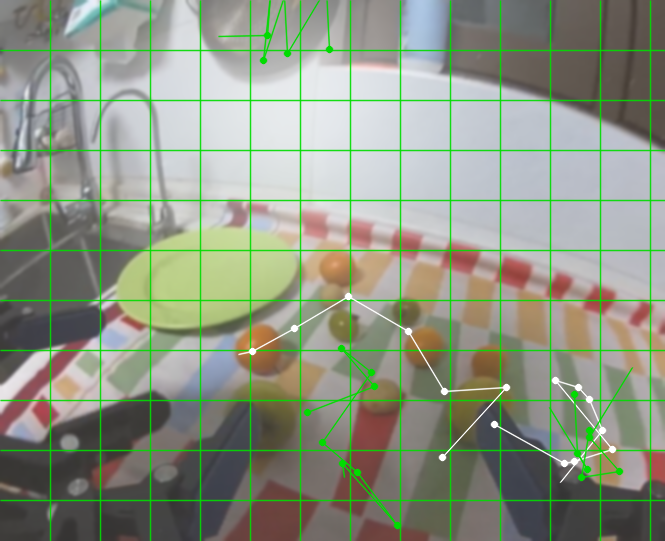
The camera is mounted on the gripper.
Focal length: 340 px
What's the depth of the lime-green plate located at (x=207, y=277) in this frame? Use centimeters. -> 38.7
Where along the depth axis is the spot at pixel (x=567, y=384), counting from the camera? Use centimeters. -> 25.5
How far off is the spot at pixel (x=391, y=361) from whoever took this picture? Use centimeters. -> 28.7
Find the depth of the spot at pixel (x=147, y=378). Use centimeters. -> 25.4
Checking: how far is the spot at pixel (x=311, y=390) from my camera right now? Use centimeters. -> 25.7
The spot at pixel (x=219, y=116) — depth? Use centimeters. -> 48.7
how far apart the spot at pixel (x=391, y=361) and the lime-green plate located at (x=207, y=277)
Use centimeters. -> 23.7
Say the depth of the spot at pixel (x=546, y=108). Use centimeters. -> 30.5
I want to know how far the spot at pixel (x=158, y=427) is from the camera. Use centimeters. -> 11.2
